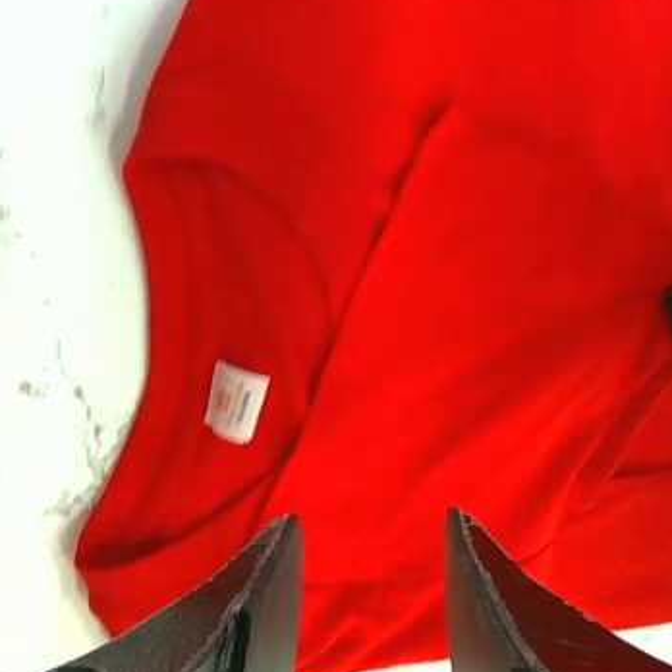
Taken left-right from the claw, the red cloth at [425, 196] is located 2.2 centimeters right.
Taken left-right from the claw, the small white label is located 5.4 centimeters left.
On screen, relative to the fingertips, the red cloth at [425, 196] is higher.
